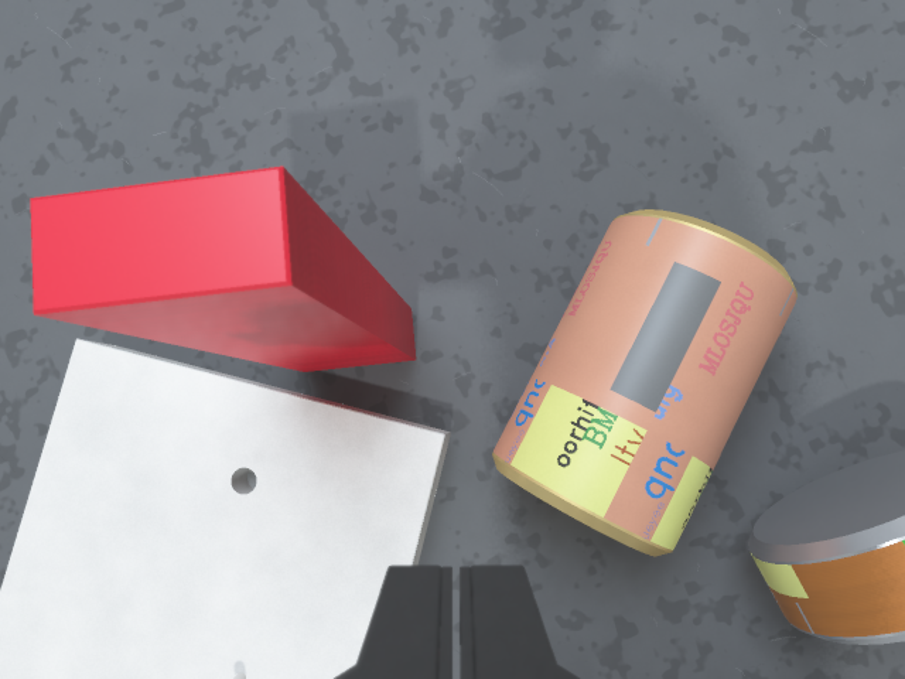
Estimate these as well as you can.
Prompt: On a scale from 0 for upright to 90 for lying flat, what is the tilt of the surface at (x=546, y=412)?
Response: Approx. 43°

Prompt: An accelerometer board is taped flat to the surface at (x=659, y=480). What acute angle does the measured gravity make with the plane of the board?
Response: Approx. 66°

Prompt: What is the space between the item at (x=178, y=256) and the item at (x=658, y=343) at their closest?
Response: Approx. 2 in

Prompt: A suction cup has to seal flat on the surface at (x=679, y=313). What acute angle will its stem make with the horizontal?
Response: Approx. 83°

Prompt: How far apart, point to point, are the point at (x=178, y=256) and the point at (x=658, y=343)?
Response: Approx. 6 in

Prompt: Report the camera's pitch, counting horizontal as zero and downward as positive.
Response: Approx. 82°

